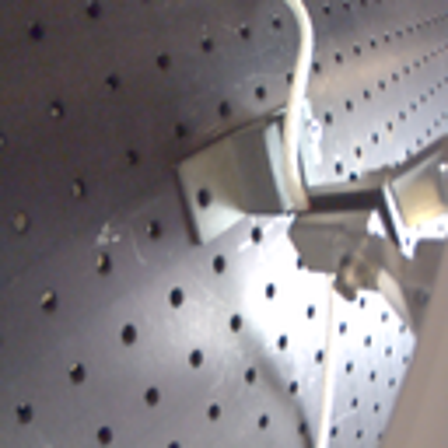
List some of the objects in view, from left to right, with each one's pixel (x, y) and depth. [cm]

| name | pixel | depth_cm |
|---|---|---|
| metal pegboard | [120, 330] | 14.6 |
| metal bracket | [236, 176] | 17.4 |

